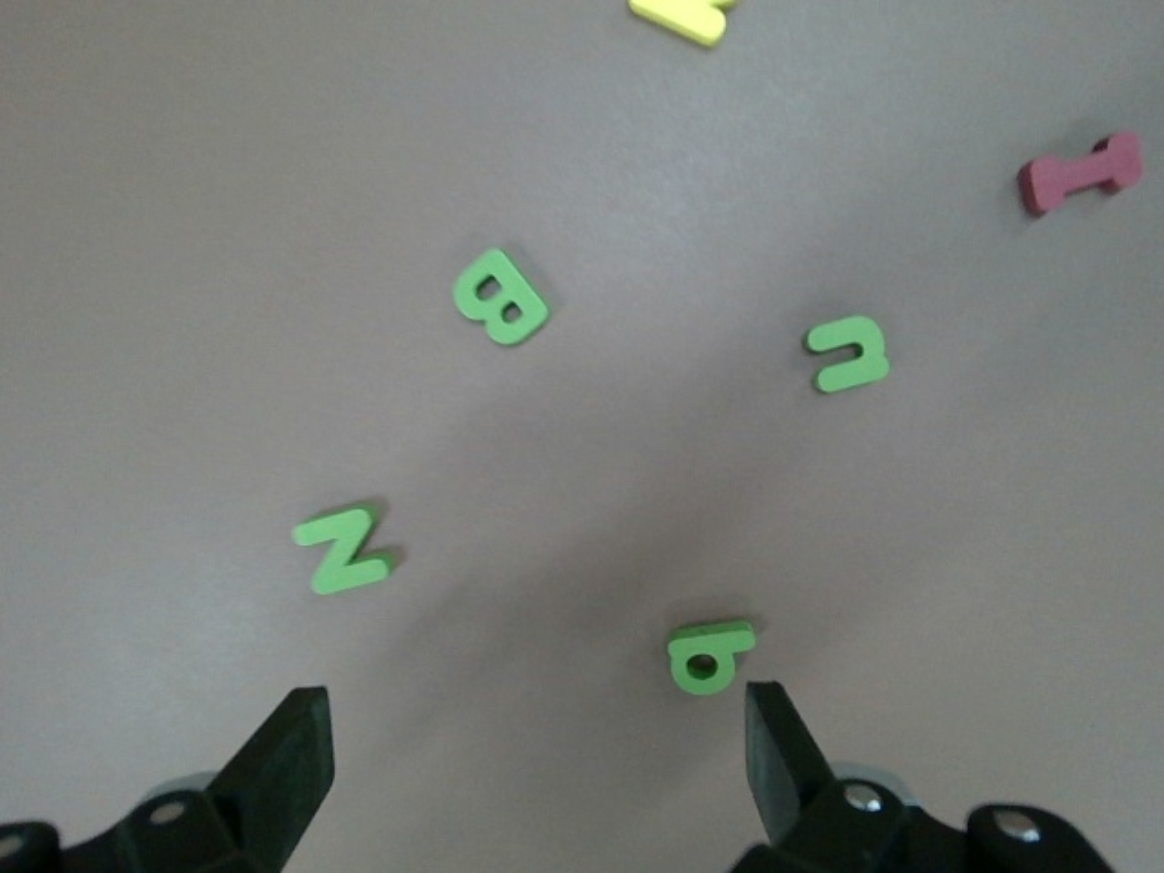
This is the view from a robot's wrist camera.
object width the small green letter at [511, 313]: 22 millimeters
the small green letter at [511, 313] actual length: 32 millimeters
